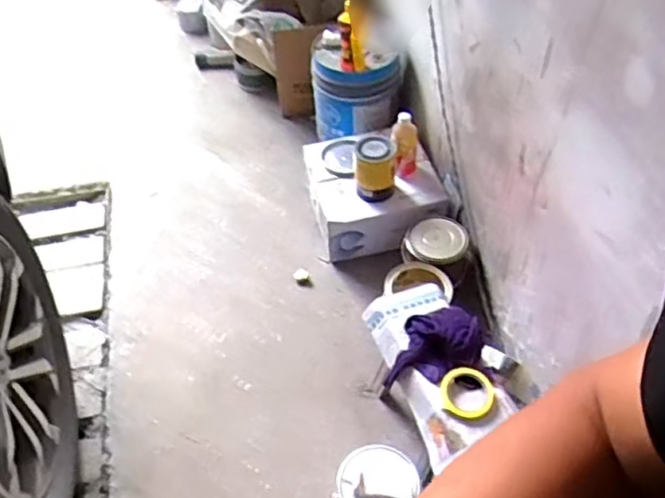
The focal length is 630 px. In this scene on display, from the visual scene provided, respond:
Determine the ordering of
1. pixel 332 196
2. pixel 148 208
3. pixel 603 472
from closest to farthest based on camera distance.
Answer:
pixel 603 472
pixel 332 196
pixel 148 208

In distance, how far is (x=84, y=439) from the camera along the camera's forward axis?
4.775ft

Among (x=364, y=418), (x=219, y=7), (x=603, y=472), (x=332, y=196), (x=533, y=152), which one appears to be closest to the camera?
(x=603, y=472)

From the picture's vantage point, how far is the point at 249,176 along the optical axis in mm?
1979

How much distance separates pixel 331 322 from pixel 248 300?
0.745 ft

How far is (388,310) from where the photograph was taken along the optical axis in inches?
52.47

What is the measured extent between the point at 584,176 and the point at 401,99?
942 mm

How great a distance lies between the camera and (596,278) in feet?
3.568

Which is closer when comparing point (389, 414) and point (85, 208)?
point (389, 414)

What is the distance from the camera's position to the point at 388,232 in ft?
5.596

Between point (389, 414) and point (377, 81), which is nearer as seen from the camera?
point (389, 414)

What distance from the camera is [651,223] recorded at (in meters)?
0.874

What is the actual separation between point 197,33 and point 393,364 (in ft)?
6.009

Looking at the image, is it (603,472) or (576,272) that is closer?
(603,472)

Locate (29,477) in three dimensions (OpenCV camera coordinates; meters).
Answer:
(-0.548, 0.415, 1.160)

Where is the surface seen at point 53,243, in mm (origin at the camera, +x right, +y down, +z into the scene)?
(-784, -15, 1796)

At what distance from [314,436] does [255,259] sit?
541mm

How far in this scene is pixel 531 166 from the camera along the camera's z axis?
1251 millimetres

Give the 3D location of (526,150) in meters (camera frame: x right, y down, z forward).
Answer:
(0.377, -0.191, 1.220)

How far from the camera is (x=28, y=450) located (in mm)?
1184

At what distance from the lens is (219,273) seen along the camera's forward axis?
174.0 centimetres

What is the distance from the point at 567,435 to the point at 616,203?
2.349 feet

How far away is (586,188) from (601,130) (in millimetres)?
120
